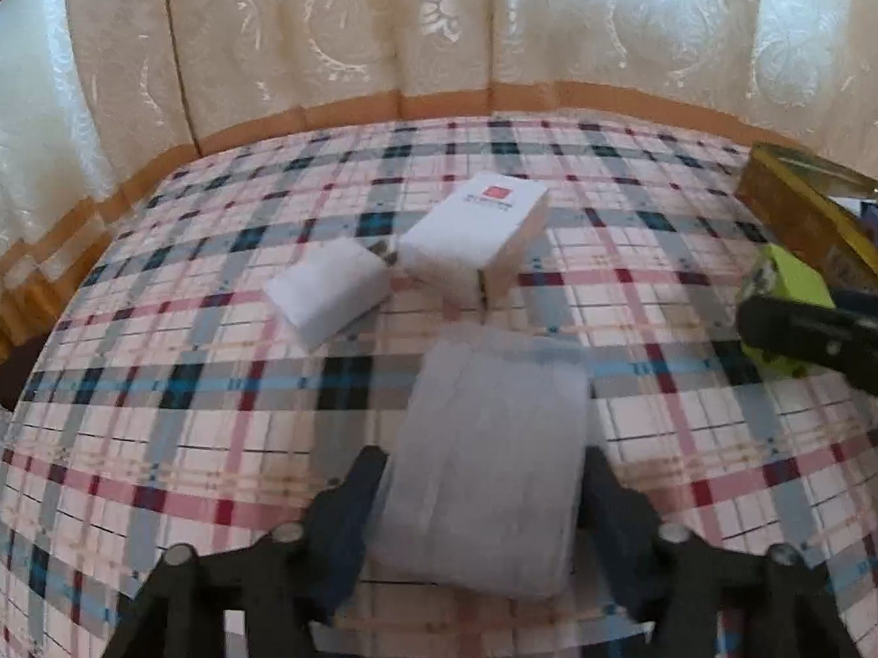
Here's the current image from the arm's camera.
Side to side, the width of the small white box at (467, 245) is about 4.7 cm.
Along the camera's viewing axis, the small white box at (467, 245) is 15.9 cm out.
